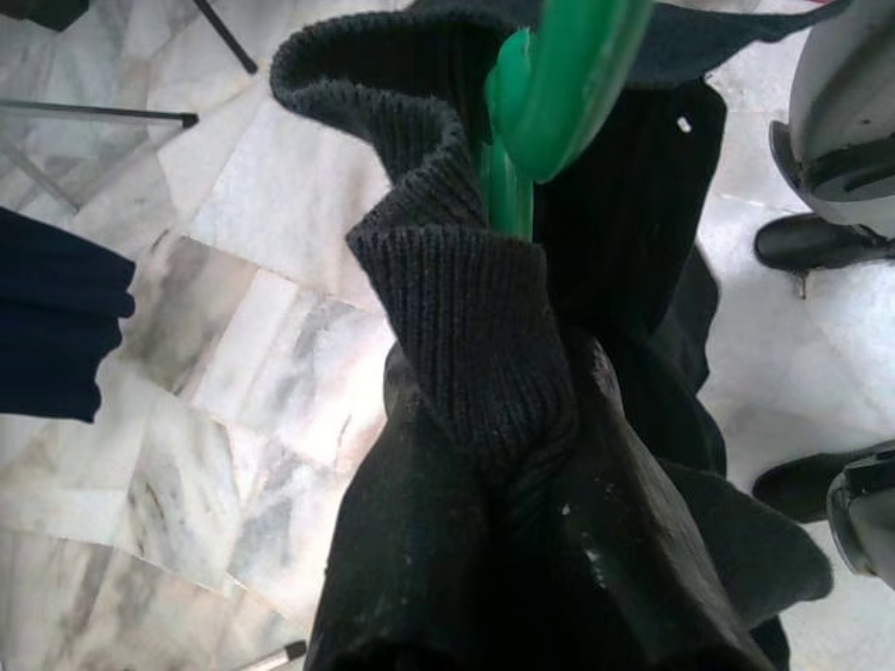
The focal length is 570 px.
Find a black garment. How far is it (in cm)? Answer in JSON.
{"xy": [63, 285], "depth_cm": 87.7}
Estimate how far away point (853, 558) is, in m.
0.368
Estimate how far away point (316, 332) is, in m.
0.939
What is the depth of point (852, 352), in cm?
62.3
